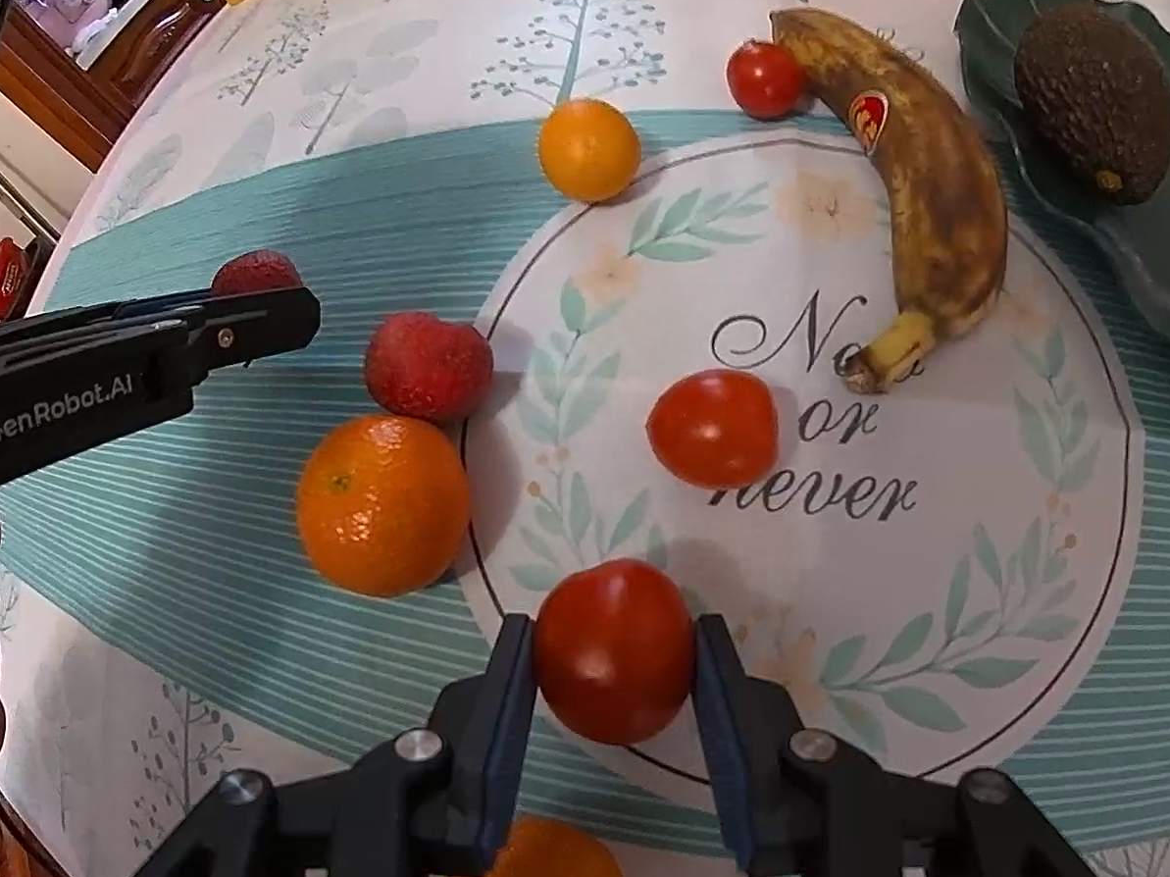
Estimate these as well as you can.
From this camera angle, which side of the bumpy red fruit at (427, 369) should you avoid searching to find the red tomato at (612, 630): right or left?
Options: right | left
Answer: left
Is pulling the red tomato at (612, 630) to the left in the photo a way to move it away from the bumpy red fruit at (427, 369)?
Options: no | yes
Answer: no
